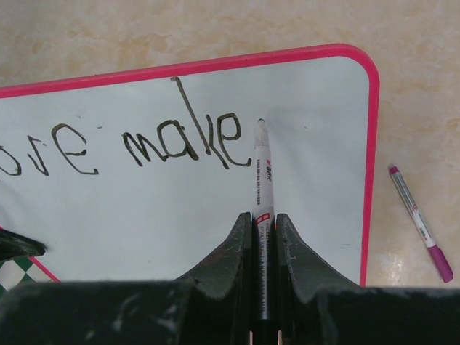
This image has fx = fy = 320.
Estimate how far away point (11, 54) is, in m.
0.484
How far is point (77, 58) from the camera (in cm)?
46.5
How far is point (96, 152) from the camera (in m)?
0.241
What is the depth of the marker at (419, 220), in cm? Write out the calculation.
True span ≈ 14.1 cm
Edges: (392, 166), (450, 280)
Span in pixels = √((450 − 392)² + (280 − 166)²) = 128 px
Depth = focal length × true span / span in pixels = 320 × 14.1 / 128 = 35.2 cm
